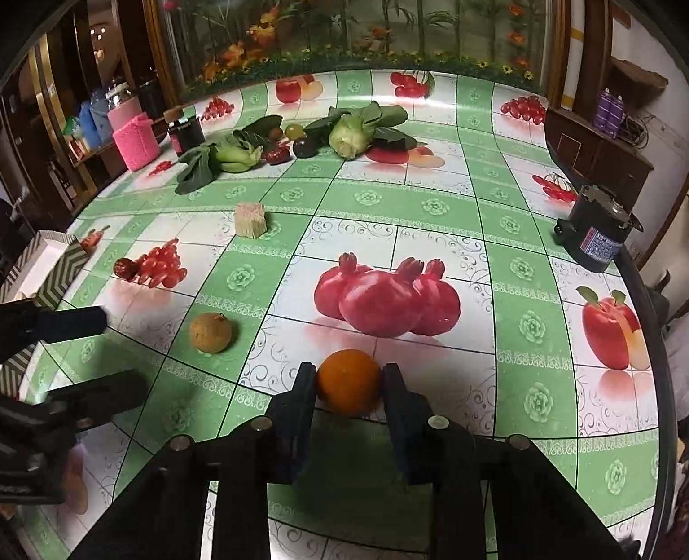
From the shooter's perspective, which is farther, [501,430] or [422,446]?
[501,430]

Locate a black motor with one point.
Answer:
[598,236]

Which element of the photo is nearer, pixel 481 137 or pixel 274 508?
pixel 274 508

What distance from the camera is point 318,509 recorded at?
9.0 centimetres

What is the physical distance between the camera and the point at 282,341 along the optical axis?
5.84 inches

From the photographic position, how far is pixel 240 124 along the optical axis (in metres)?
0.43

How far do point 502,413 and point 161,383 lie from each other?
0.635 feet

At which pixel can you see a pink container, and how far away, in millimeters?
[135,142], 357 millimeters

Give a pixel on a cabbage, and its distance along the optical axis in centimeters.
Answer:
(349,137), 26.7 centimeters

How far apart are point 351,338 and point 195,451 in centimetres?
10.1

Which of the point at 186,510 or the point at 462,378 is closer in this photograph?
the point at 186,510

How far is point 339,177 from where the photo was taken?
0.26 m

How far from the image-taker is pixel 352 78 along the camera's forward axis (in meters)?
0.37

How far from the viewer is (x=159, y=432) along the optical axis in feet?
0.37

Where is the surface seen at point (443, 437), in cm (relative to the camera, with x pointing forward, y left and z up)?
(6.3, -2.7, -4.3)

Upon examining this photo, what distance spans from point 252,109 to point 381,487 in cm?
57.6

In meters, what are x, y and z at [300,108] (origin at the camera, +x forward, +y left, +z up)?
(0.410, 0.076, 0.300)

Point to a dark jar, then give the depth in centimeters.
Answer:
[186, 133], 35.2 centimeters

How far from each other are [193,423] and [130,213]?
1.000 feet

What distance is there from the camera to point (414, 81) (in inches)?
13.60

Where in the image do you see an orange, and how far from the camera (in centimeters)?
[349,387], 10.4 centimeters

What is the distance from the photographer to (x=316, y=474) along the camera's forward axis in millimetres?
101

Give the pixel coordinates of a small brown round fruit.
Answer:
(211, 332)
